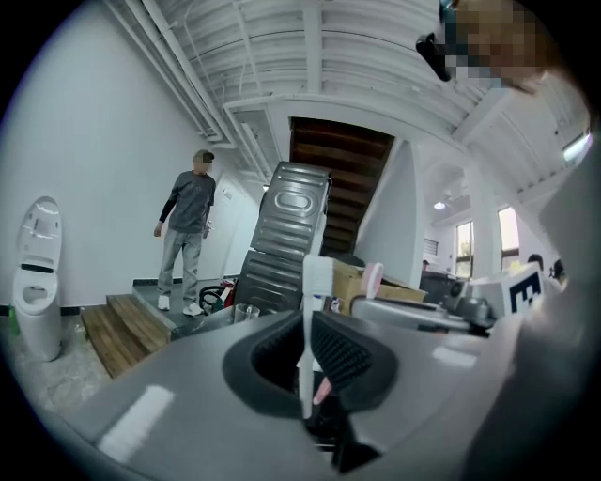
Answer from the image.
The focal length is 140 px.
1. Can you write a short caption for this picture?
A fisheye view past a gripper shows a person standing in a white-walled room beneath an exposed ceiling.
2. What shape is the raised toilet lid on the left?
The raised toilet lid is a long, rounded oval.
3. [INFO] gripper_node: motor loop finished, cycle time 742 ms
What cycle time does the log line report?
The log line reports a cycle time of 742 ms.
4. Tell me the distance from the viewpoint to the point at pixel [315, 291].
Approx. 0.10 meters.
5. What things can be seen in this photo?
In view are a toilet, a person in a cap, wooden steps, a large grey case, a staircase, cardboard and a black gripper.
